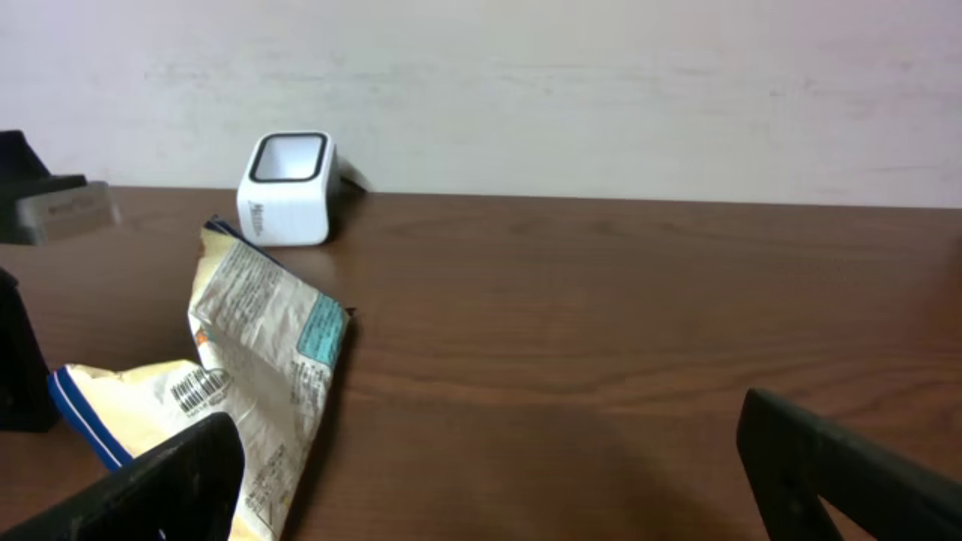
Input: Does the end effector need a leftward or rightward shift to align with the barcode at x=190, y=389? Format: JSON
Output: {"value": "left"}
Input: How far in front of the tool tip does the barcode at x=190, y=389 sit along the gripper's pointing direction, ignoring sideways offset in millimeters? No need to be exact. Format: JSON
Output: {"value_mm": 96}
